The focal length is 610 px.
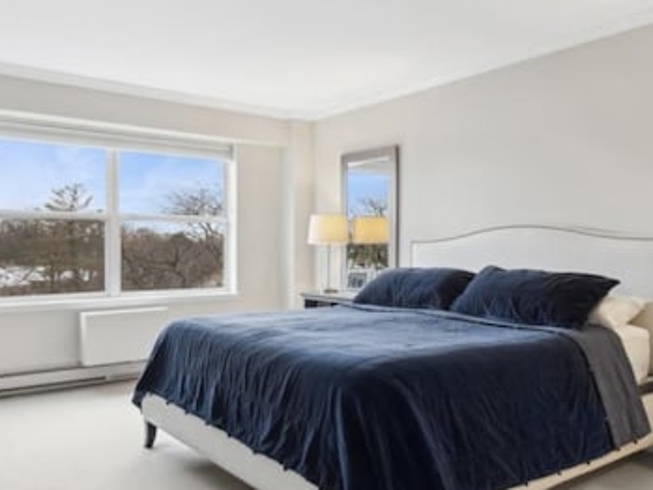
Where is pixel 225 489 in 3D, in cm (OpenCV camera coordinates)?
(-47, 115, 288)

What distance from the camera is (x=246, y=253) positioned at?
5.92m

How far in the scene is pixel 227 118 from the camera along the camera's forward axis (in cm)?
566

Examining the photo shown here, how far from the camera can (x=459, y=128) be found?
14.7 ft

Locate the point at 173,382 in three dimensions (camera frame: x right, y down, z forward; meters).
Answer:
(-0.78, 0.71, 3.18)

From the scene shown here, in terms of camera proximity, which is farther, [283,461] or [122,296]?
[122,296]

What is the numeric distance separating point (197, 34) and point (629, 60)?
2.56m

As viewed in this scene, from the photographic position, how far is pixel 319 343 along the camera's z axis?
259 centimetres

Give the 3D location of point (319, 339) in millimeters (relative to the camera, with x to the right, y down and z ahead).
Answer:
(-28, 416, 2685)

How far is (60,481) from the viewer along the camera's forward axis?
119 inches

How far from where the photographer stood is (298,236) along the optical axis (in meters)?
5.99

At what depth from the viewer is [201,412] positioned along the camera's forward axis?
286 centimetres

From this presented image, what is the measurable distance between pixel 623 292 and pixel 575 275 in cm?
39

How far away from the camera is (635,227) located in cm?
336

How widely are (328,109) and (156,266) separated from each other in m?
2.12

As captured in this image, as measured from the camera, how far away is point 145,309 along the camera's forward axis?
5160mm

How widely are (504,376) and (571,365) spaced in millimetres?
432

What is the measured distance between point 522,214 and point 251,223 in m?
2.83

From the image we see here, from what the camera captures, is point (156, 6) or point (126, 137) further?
point (126, 137)

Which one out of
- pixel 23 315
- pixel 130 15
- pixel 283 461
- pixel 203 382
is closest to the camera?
pixel 283 461

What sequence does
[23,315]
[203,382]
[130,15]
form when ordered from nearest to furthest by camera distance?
1. [203,382]
2. [130,15]
3. [23,315]

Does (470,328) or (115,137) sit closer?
(470,328)

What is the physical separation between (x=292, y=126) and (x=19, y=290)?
2801 millimetres
